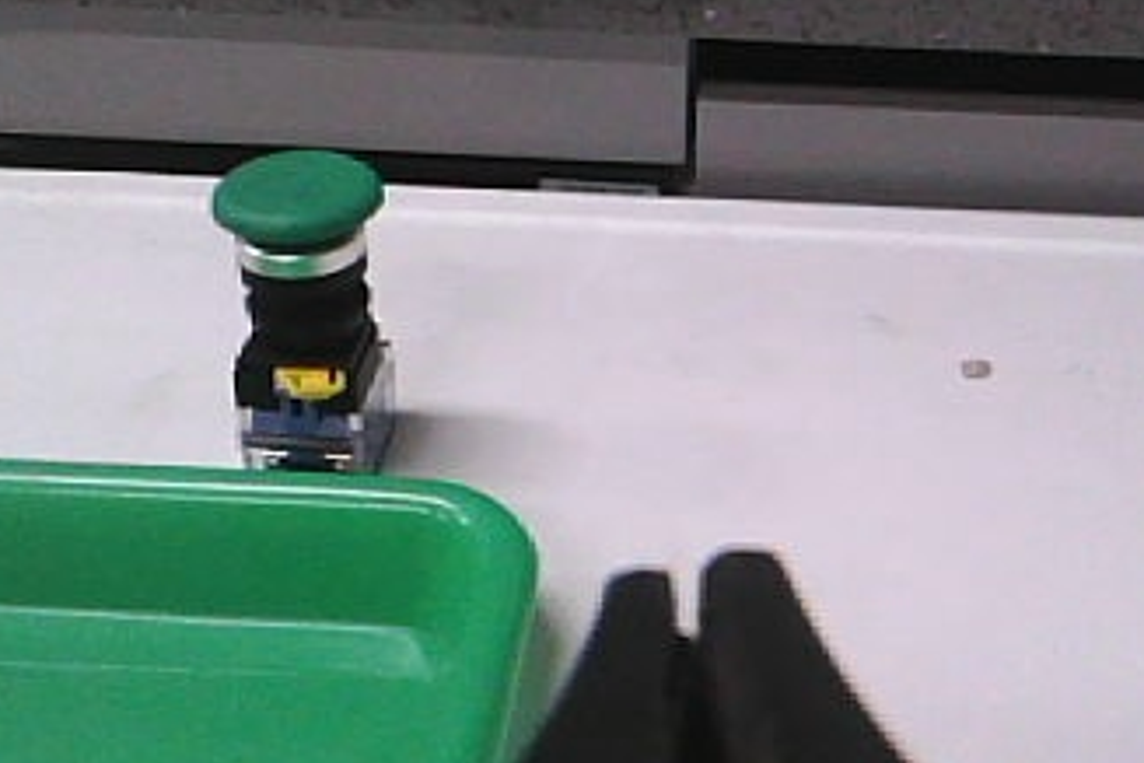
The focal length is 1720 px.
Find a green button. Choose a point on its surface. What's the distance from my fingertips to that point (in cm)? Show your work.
Where the fingertips would meet: pixel (722, 695), depth ~ 11.7 cm
Green button: pixel (288, 201), depth ~ 38.6 cm
Ahead = object depth - fingertip depth = 38.6 - 11.7 = 26.9 cm
Right of the fingertips ~ -9.0 cm
Down from the fingertips ~ -3.7 cm
Straight-line distance = sqrt(ahead**2 + right**2 + down**2) = sqrt(26.9**2 + (-9.0)**2 + (-3.7)**2) = 28.6 cm
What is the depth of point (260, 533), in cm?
37.3
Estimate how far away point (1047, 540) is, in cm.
40.7
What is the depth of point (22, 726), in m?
0.347
